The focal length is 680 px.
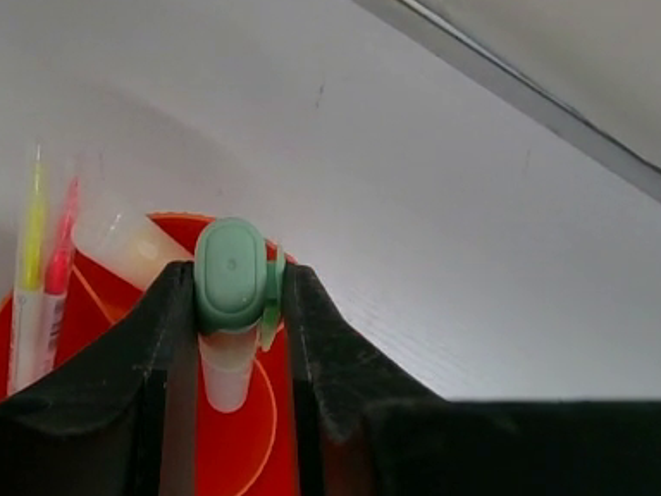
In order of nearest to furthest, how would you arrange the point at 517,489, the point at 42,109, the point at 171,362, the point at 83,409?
the point at 517,489 → the point at 83,409 → the point at 171,362 → the point at 42,109

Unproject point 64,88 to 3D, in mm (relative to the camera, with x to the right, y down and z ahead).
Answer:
(-136, -81, 330)

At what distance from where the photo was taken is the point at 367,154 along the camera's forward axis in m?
0.398

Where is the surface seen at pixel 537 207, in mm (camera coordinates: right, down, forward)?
(133, -27, 446)

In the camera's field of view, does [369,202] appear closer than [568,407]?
No

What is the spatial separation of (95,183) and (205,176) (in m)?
0.058

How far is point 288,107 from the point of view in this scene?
14.98 inches

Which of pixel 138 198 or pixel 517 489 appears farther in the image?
pixel 138 198

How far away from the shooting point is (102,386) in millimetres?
80

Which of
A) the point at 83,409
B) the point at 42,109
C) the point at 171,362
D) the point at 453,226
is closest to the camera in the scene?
the point at 83,409

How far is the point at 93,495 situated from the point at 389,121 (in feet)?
1.235

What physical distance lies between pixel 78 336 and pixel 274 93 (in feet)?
0.636

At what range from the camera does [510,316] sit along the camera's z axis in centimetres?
42.9

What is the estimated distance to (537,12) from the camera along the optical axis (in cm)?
41.1

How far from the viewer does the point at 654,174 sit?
0.503m

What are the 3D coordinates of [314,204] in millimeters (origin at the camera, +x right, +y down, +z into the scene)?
(-10, -25, 382)

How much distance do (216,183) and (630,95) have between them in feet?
0.926

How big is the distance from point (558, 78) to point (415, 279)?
0.179 m

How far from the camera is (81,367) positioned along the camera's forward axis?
3.38 inches

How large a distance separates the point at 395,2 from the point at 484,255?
169 millimetres

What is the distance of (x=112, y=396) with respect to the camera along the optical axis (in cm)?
7.6

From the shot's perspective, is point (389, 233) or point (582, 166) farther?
point (582, 166)

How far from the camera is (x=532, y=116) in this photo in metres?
0.455
